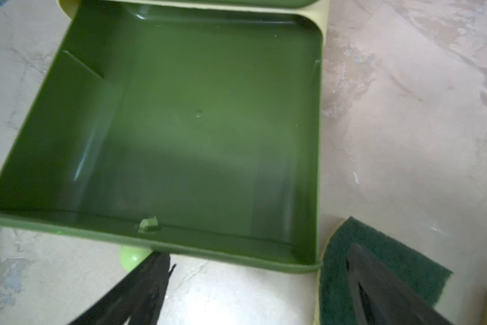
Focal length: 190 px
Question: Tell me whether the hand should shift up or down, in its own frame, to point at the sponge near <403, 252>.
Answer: Down

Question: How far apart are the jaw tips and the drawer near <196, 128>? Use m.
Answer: 0.109 m

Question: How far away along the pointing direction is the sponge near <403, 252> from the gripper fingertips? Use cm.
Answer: 2.3 cm

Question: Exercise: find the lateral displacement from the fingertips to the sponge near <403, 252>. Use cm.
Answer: Right: 9.2 cm

